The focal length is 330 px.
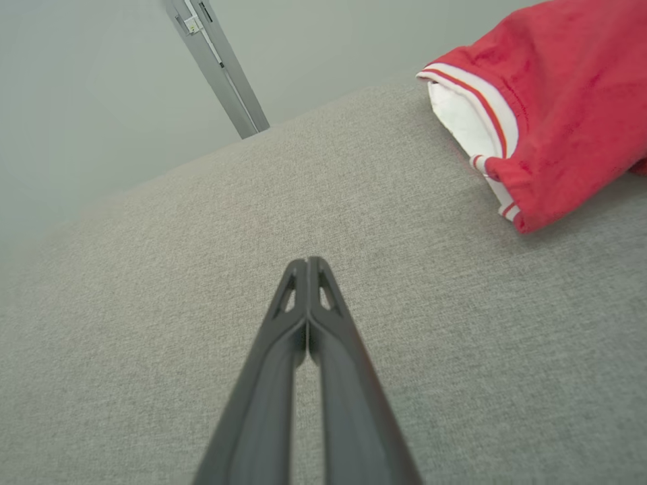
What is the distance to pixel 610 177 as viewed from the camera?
0.492 feet

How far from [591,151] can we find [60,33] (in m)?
0.84

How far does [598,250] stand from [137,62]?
776 mm

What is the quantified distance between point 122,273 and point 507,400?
0.987 ft

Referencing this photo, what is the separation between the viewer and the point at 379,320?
175 mm

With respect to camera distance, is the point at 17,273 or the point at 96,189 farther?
the point at 96,189

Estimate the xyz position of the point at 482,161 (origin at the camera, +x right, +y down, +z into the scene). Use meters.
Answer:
(0.084, -0.043, 0.182)

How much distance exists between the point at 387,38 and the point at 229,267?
0.63 m

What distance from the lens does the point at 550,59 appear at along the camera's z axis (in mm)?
185

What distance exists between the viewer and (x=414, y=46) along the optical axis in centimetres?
67.4

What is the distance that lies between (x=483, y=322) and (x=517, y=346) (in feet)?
0.05

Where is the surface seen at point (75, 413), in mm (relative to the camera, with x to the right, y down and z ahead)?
(-163, 114, 201)

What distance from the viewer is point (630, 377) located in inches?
5.19

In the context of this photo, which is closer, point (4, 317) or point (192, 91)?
point (4, 317)

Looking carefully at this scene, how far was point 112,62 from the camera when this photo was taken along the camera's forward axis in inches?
24.35

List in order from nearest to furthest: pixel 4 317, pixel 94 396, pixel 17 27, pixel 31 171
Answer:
pixel 94 396 → pixel 4 317 → pixel 17 27 → pixel 31 171

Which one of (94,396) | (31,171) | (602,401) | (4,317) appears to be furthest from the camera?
(31,171)

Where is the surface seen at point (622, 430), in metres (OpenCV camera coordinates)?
(0.108, 0.068, 0.123)

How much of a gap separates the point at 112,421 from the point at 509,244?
250 millimetres

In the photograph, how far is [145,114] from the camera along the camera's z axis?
0.69 metres

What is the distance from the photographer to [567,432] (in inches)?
5.02

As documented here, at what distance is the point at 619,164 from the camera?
147mm

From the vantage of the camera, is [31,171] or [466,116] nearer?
[466,116]
